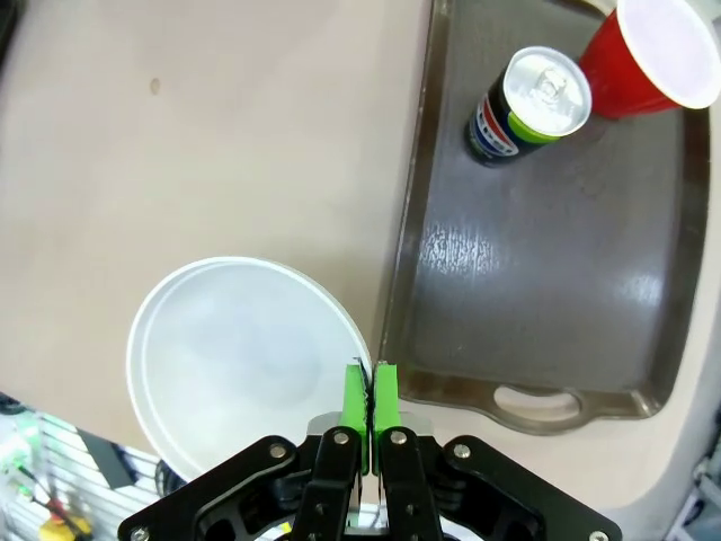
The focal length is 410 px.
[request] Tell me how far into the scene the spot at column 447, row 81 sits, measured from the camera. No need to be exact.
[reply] 0.30m
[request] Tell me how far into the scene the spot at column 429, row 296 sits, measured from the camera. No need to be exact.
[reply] 0.32m
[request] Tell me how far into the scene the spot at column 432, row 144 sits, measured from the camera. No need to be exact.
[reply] 0.30m
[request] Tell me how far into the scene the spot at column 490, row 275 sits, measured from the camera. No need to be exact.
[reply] 0.31m
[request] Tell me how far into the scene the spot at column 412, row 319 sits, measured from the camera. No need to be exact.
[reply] 0.32m
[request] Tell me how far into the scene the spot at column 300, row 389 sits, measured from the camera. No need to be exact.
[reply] 0.20m
